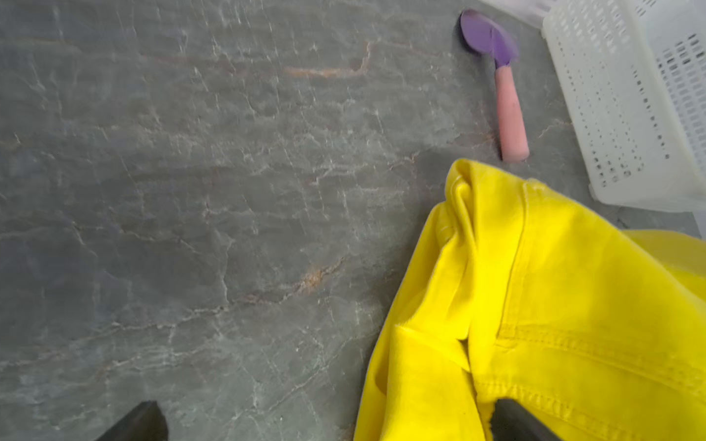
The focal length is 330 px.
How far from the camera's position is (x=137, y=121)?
210 millimetres

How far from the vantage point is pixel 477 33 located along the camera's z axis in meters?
0.421

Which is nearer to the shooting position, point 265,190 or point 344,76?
point 265,190

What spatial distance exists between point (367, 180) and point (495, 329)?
0.472ft

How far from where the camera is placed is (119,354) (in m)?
0.168

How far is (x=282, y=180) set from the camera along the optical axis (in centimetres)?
25.0

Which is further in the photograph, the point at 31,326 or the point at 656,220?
the point at 656,220

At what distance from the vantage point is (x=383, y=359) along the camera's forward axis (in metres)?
0.232

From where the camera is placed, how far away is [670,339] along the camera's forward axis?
20.2cm

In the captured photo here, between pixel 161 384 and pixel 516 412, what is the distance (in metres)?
0.176

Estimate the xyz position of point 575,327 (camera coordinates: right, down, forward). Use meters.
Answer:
(0.143, 0.066, 0.230)

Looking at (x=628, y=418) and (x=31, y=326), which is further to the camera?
(x=628, y=418)

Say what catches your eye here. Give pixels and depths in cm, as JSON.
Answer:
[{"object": "trousers", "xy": [584, 351], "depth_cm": 22.5}]

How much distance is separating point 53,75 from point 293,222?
0.175 meters

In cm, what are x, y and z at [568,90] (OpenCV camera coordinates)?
(29.2, -16.6, 49.5)

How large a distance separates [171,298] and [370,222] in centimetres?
15.7

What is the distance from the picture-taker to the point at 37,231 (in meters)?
0.166

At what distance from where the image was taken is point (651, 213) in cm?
52.9
